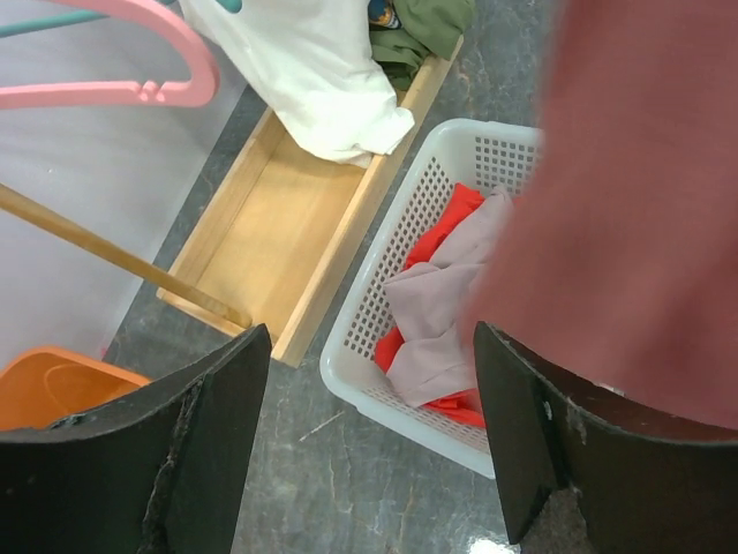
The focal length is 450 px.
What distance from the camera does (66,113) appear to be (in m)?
0.591

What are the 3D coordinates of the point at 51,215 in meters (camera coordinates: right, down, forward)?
(-0.265, -0.051, 0.365)

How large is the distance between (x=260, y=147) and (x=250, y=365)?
0.650 m

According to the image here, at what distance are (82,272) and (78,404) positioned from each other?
7.50 inches

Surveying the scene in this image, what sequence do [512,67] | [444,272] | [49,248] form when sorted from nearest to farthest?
[444,272]
[49,248]
[512,67]

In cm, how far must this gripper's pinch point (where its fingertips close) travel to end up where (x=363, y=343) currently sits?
37.0

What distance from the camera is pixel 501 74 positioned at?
670 mm

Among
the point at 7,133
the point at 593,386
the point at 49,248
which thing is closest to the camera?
the point at 593,386

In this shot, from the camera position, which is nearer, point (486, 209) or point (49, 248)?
point (486, 209)

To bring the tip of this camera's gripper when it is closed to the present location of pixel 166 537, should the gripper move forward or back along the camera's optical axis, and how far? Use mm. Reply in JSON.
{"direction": "back", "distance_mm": 70}

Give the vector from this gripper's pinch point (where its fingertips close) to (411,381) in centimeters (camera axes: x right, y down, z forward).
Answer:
(3.8, 8.6, 30.9)

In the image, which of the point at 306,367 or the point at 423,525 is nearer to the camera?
the point at 423,525

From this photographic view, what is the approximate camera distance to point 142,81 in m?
0.671

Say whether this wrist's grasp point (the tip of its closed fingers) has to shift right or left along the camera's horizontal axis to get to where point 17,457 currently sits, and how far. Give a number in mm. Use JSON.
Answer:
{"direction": "left", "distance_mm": 36}

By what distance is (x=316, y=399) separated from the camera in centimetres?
57.1

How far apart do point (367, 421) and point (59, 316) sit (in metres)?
0.472

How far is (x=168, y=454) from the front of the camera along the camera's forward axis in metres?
0.080

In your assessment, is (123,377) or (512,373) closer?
(512,373)

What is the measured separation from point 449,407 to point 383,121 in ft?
1.259

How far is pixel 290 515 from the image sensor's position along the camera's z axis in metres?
0.529

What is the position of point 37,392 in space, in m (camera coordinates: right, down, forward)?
(-0.417, 0.142, 0.550)

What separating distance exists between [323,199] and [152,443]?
0.623 meters

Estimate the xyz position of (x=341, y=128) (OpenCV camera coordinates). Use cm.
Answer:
(-4.9, -21.5, 65.1)

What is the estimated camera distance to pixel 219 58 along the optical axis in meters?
0.777

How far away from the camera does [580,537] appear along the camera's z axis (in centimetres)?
7.6

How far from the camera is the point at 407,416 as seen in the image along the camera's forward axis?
43.4cm

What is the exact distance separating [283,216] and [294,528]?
0.422 meters
